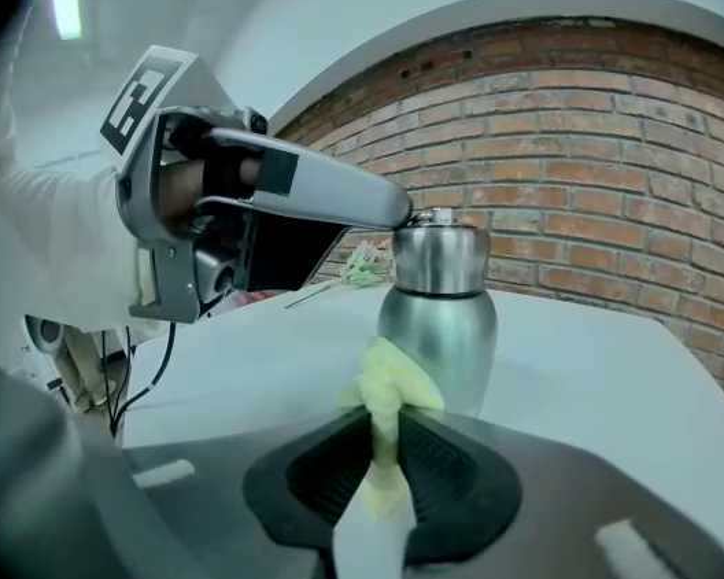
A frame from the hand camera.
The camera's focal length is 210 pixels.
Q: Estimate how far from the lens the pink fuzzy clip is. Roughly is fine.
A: Pink fuzzy clip not found.
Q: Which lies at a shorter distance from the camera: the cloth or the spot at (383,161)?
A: The cloth.
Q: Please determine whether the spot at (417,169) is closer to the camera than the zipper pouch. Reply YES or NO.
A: Not visible.
